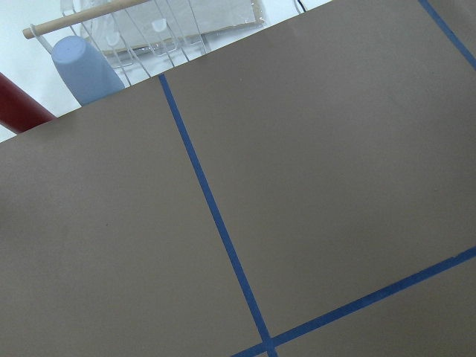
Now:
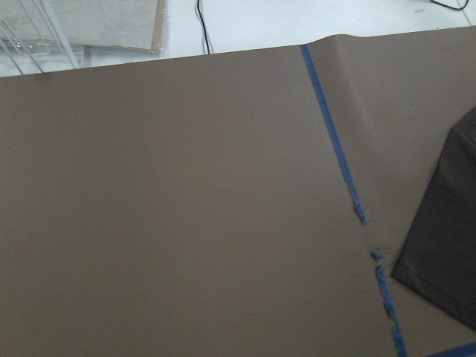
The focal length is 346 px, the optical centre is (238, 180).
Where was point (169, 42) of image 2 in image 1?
[267, 12]
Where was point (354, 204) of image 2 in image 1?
out of view
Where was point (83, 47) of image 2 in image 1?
[201, 35]
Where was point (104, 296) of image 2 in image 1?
[312, 204]
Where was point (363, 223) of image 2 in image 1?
out of view
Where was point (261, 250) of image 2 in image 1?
[423, 144]
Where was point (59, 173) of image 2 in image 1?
[243, 127]
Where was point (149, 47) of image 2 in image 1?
[253, 20]
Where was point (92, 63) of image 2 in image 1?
[211, 47]
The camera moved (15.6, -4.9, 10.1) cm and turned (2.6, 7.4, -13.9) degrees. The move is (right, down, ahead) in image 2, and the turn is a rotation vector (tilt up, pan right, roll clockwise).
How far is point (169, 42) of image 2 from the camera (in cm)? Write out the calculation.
Same point in image 1: (267, 12)
Lens distortion: small
Without the rotation = (267, 12) rotated by (-2.6, -7.4, 13.9) degrees = (259, 39)
Parallax in x = 259 - 169 = 90 px
Pixels from centre = 259 - 238 = 21 px
Depth = (focal length * move right - pixels from centre * move ahead) / parallax = (346 * 15.6 - 21 * 10.1) / 90 = (5397.6 - 212.1) / 90 = 5185.5 / 90 = 57.6 cm
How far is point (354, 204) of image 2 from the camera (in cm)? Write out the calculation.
Same point in image 1: out of view, so can't triangulate
Depth by eye ≈ 39.7 cm
